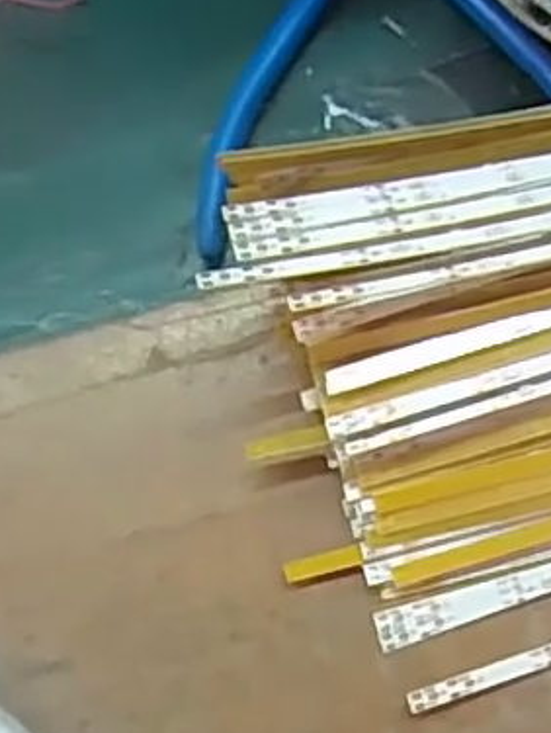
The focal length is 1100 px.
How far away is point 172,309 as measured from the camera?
345mm

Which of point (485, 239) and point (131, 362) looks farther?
point (131, 362)

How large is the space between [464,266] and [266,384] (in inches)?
3.07

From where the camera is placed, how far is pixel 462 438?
310mm

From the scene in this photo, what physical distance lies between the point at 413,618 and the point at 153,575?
0.078m

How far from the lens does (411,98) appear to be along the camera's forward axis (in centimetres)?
35.5

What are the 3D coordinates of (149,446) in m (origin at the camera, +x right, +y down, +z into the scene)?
(-0.038, 0.025, 0.336)

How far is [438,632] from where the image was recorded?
1.025ft

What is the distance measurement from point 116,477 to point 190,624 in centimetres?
5.0

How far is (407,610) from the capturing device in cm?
31.6

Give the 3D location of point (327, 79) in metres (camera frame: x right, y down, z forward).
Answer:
(0.017, -0.091, 0.364)

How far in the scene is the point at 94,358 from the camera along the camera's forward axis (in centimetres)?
34.5

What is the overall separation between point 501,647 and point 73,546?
0.131 metres

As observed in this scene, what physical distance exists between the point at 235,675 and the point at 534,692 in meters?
0.087

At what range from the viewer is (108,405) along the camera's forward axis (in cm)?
34.1

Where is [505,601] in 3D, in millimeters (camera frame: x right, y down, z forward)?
(67, 68, 312)

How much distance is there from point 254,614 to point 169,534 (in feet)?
0.117

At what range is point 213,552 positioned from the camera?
0.328 meters

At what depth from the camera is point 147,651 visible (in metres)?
0.322
